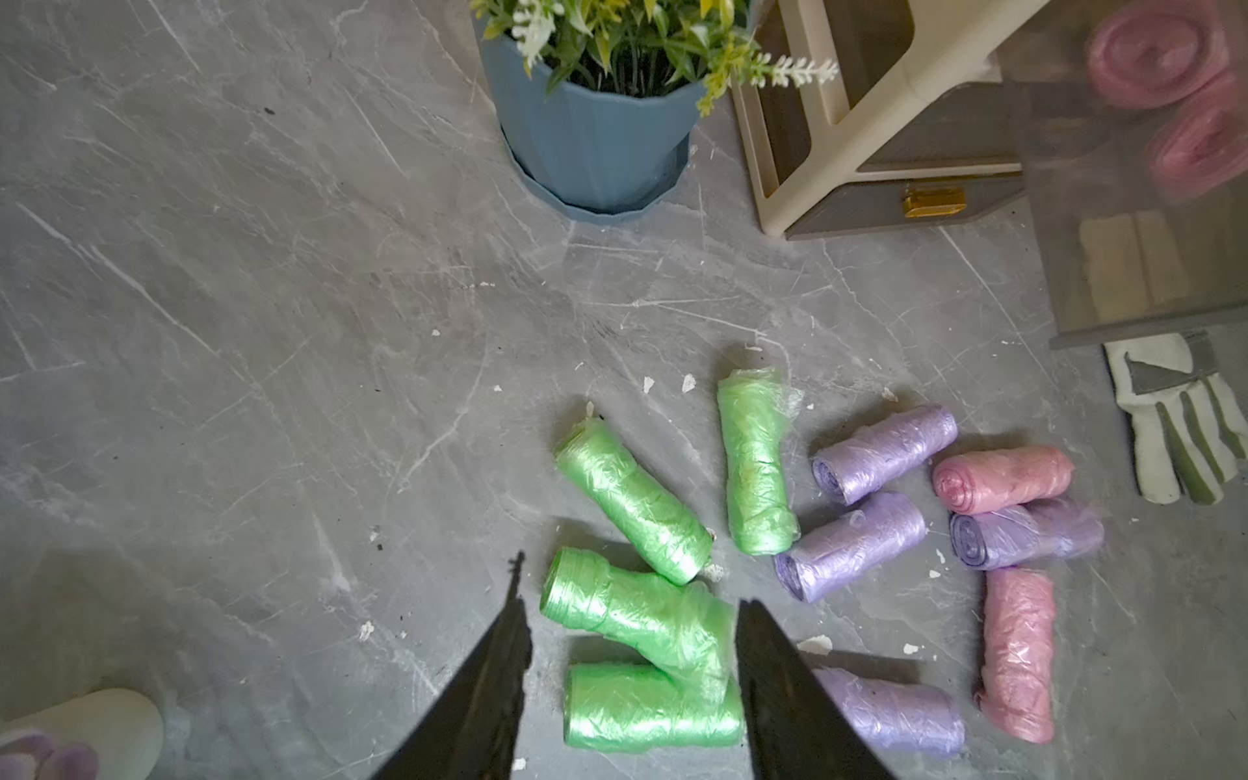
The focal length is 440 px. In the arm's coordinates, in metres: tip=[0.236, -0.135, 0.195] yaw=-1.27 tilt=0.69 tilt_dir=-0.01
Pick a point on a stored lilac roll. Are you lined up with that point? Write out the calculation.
Stored lilac roll: pixel (886, 448)
Going straight down, the gripper lands at: (555, 521)
Gap right in the image ≈ 0.217 m
Gap up in the image ≈ 0.042 m
Image right, in the arm's axes = (cos(yaw), sin(yaw)) = (cos(-1.27), sin(-1.27)) = (0.296, -0.955)
Image up, in the arm's axes = (-sin(yaw), cos(yaw)) = (0.955, 0.296)
Move = gap right × image right + gap up × image up = 0.217 × (0.296, -0.955) + 0.042 × (0.955, 0.296) = (0.104, -0.195) m
Goal = tip + move = (0.236, -0.135) + (0.104, -0.195) = (0.340, -0.330) m
Length of the move = √(0.104² + (-0.195)²) = 0.221 m
Lined up (within 0.02 m)? 0.221 ≥ 0.02, so no
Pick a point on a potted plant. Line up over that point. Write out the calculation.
Potted plant: pixel (604, 74)
Going straight down, the gripper lands at: (555, 521)
Gap right in the image ≈ 0.005 m
Gap up in the image ≈ 0.185 m
Image right, in the arm's axes = (cos(yaw), sin(yaw)) = (cos(-1.27), sin(-1.27)) = (0.296, -0.955)
Image up, in the arm's axes = (-sin(yaw), cos(yaw)) = (0.955, 0.296)
Move = gap right × image right + gap up × image up = 0.005 × (0.296, -0.955) + 0.185 × (0.955, 0.296) = (0.178, 0.050) m
Goal = tip + move = (0.236, -0.135) + (0.178, 0.050) = (0.414, -0.085) m
Length of the move = √(0.178² + 0.050²) = 0.185 m
Lined up already (within 0.02 m)? 0.185 ≥ 0.02, so no
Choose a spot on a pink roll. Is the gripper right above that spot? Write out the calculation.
Pink roll: pixel (994, 480)
Going straight down, the gripper lands at: (555, 521)
Gap right in the image ≈ 0.305 m
Gap up in the image ≈ 0.021 m
Image right, in the arm's axes = (cos(yaw), sin(yaw)) = (cos(-1.27), sin(-1.27)) = (0.296, -0.955)
Image up, in the arm's axes = (-sin(yaw), cos(yaw)) = (0.955, 0.296)
Move = gap right × image right + gap up × image up = 0.305 × (0.296, -0.955) + 0.021 × (0.955, 0.296) = (0.110, -0.285) m
Goal = tip + move = (0.236, -0.135) + (0.110, -0.285) = (0.346, -0.420) m
Length of the move = √(0.110² + (-0.285)²) = 0.305 m
Lined up (within 0.02 m)? 0.305 ≥ 0.02, so no
